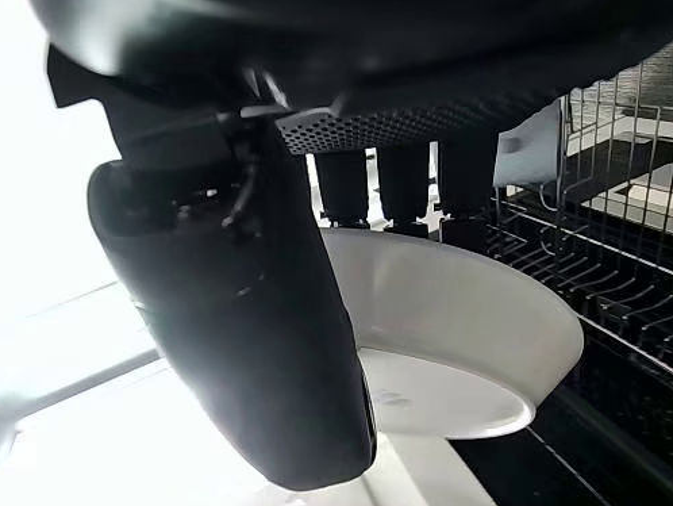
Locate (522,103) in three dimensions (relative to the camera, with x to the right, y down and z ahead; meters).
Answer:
(0.037, -0.029, 0.083)

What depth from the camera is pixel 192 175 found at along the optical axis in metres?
0.06

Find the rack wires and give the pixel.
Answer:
(665, 295)

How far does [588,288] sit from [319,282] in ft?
1.60

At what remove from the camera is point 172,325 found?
2.40 inches

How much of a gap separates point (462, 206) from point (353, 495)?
88.5 centimetres

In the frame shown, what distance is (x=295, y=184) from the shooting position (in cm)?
6.3

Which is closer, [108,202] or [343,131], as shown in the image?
[108,202]

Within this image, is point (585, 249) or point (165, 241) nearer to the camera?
point (165, 241)

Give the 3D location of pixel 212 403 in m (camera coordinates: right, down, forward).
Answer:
(-0.022, 0.027, 0.070)

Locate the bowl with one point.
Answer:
(473, 348)

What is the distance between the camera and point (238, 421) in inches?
2.84

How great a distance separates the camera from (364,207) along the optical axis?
0.15 meters

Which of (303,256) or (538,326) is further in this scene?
(538,326)

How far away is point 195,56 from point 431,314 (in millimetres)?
99

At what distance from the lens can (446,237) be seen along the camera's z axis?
15.6 centimetres

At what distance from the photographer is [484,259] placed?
135mm

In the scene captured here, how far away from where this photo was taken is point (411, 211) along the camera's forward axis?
152 millimetres

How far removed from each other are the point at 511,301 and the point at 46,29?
13.6 centimetres
